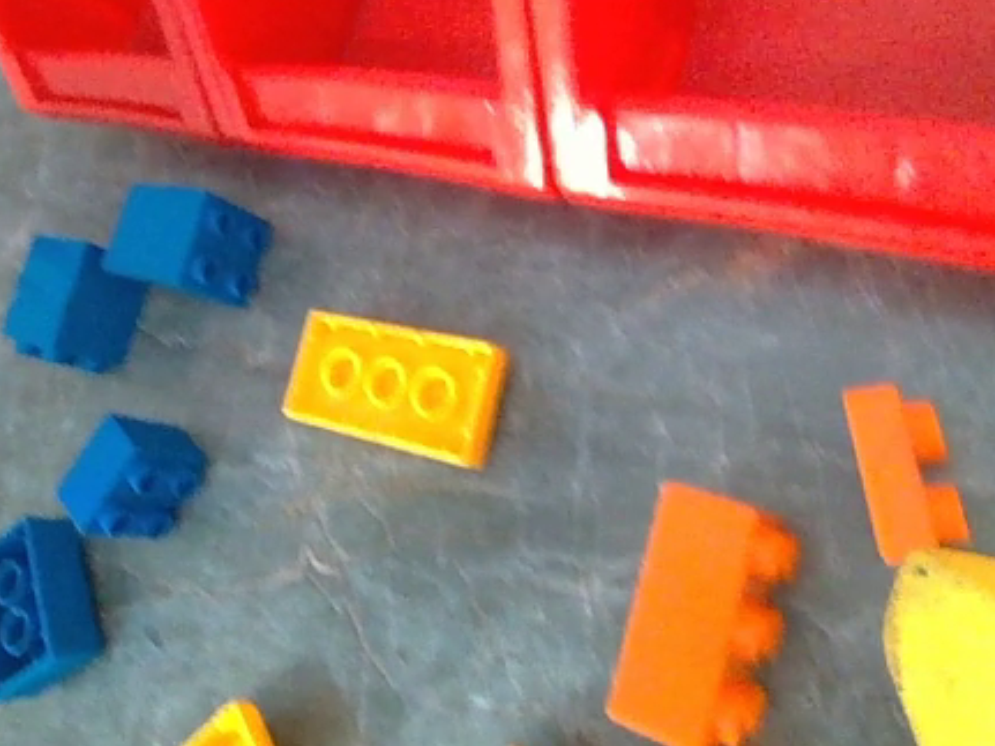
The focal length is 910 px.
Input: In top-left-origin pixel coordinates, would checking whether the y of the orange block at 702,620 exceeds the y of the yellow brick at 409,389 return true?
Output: yes
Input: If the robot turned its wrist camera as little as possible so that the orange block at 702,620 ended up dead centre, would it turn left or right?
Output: right
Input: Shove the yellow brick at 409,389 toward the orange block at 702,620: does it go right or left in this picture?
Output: right
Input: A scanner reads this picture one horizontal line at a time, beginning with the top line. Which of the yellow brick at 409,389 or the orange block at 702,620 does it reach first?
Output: the yellow brick
